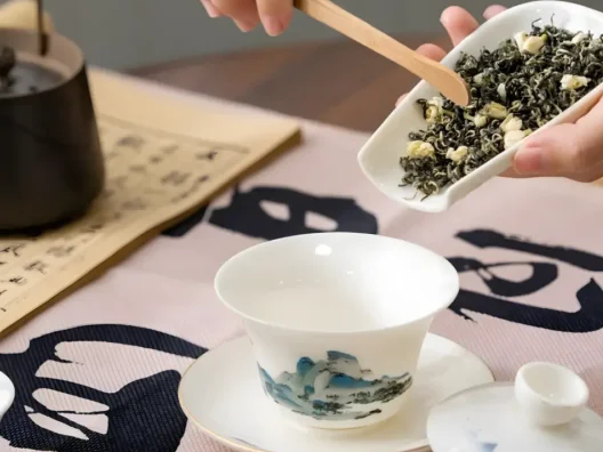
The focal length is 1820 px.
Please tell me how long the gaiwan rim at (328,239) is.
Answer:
9.8 cm
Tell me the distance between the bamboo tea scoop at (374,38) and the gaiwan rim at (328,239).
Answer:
9.1 cm
